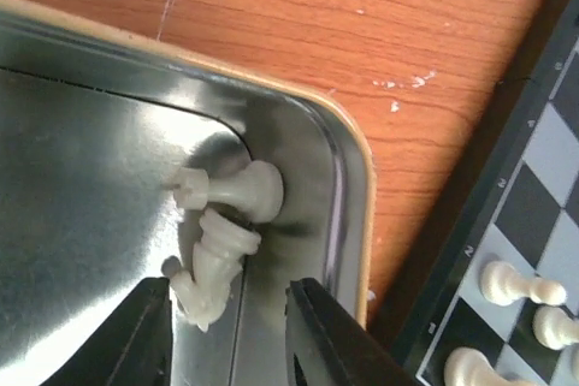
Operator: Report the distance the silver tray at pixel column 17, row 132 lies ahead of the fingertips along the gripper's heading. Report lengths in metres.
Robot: approximately 0.040 metres
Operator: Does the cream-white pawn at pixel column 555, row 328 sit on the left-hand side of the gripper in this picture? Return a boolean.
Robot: false
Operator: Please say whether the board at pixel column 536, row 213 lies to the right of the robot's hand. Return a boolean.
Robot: true
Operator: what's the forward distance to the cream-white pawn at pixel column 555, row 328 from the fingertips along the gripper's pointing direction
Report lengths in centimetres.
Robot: approximately 6.0 centimetres
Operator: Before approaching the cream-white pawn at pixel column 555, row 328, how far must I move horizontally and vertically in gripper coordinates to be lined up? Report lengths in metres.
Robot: 0.124 metres to the right and 0.069 metres down
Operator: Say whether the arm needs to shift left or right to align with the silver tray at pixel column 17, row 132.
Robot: left
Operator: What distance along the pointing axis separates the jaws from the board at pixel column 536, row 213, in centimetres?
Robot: approximately 8.7 centimetres
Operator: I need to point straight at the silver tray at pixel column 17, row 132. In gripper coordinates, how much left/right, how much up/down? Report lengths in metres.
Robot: 0.056 metres to the left and 0.021 metres up
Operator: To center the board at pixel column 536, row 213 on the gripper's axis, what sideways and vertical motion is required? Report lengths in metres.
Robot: 0.123 metres to the right and 0.035 metres down
